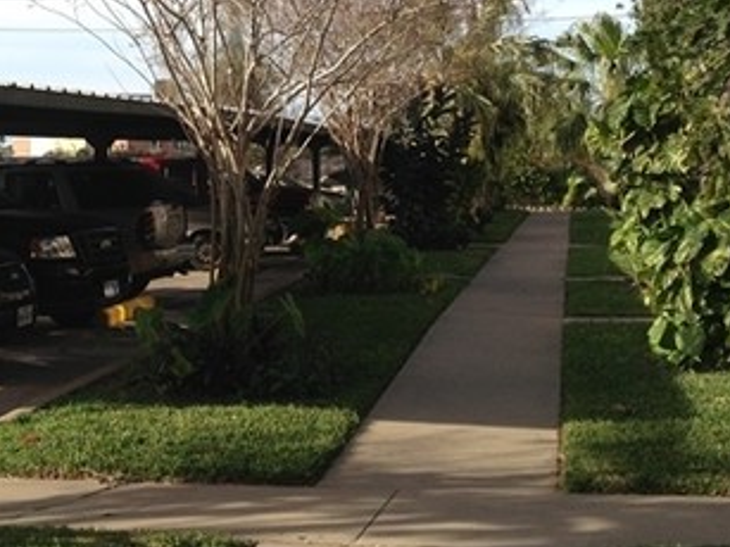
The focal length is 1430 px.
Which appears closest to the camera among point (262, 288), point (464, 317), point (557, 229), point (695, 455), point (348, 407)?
point (695, 455)

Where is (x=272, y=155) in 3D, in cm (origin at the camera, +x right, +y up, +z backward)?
(-82, 105, -1265)

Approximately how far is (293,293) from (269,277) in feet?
9.57

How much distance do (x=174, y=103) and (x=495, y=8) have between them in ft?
34.7

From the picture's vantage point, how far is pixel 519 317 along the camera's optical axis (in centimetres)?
1567

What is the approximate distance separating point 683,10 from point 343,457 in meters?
4.66

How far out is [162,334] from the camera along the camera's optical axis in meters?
10.6

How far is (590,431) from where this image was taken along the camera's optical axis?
898 cm

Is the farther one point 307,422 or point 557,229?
point 557,229

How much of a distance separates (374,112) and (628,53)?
386 inches

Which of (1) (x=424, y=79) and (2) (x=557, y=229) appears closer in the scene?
(1) (x=424, y=79)

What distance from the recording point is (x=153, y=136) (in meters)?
22.9

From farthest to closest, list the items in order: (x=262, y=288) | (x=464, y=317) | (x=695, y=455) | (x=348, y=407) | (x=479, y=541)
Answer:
(x=262, y=288) → (x=464, y=317) → (x=348, y=407) → (x=695, y=455) → (x=479, y=541)

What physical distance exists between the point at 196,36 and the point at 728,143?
4.21 metres

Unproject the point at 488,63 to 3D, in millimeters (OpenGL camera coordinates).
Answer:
(2373, 4051, -27565)

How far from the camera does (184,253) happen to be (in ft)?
63.5

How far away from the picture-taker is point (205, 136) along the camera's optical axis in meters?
11.2

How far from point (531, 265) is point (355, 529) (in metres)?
16.6

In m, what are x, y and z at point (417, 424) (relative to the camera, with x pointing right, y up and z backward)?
(0.34, -0.99, -9.67)

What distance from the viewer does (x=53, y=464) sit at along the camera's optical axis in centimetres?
827

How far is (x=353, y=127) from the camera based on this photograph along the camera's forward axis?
2215 cm

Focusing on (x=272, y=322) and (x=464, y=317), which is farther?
(x=464, y=317)

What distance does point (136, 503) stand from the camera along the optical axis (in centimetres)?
755
